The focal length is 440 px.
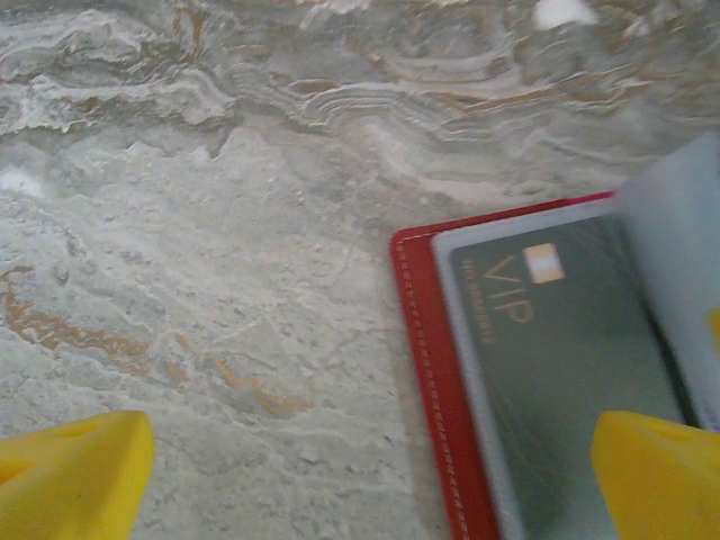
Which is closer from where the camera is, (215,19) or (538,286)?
(538,286)

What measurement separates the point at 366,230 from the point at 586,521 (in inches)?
4.03

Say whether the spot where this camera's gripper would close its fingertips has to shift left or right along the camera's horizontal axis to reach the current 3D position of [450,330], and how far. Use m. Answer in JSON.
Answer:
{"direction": "right", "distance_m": 0.023}

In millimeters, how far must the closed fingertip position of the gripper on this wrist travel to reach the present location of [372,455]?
40

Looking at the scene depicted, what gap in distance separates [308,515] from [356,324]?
5.6 centimetres

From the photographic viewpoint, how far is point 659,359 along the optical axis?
0.398ft

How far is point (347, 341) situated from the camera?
136mm

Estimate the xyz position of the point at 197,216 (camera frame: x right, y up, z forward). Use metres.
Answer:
(-0.056, 0.018, 0.146)

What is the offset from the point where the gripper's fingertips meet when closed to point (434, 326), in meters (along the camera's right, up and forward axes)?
(0.019, 0.019, 0.037)

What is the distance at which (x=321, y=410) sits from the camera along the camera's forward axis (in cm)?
13.1

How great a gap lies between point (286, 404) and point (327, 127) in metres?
0.09

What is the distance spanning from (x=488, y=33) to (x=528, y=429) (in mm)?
134

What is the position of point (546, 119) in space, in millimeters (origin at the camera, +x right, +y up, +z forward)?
(61, 51, 149)

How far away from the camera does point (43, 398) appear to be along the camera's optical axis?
0.14 metres

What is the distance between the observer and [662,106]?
0.488ft

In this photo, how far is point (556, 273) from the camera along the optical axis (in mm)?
128

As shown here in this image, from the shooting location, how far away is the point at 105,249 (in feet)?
0.48

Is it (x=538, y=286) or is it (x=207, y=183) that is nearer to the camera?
(x=538, y=286)

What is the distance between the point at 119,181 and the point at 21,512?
0.12 m

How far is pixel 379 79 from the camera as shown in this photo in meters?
0.15

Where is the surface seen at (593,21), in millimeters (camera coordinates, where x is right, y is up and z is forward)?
(82, 89, 157)

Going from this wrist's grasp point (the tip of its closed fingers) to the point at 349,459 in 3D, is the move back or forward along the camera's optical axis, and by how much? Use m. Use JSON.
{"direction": "forward", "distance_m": 0.035}

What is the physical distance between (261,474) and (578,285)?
0.352 feet

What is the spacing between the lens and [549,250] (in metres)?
0.13
